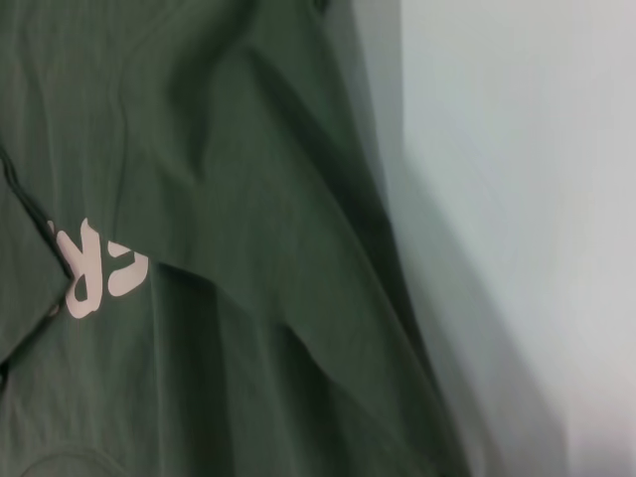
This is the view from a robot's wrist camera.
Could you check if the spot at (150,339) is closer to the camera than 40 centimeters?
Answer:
yes
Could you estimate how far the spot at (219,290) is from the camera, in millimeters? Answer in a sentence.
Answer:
In camera coordinates, the spot at (219,290) has a depth of 260 millimeters.
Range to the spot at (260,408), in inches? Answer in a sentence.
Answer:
The spot at (260,408) has a depth from the camera of 9.5 inches.
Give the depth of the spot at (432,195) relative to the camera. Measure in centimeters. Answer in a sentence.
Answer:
Looking through the camera, the spot at (432,195) is about 21.2 centimeters away.
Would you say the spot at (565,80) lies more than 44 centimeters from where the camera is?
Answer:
no
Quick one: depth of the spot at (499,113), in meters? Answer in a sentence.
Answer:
The depth of the spot at (499,113) is 0.200 meters.
